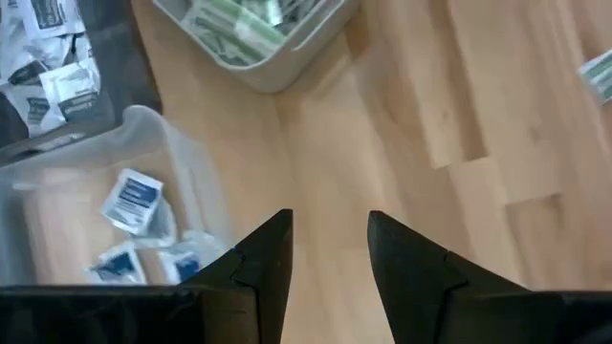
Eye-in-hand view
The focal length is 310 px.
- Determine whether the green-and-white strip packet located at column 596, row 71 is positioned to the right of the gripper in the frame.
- Yes
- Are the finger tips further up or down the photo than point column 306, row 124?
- Down
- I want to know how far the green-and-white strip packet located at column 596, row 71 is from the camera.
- 23.9 cm
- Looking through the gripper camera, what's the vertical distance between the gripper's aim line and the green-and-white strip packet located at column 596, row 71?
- 5.0 cm up
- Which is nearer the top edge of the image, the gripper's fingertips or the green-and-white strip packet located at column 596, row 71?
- The green-and-white strip packet located at column 596, row 71
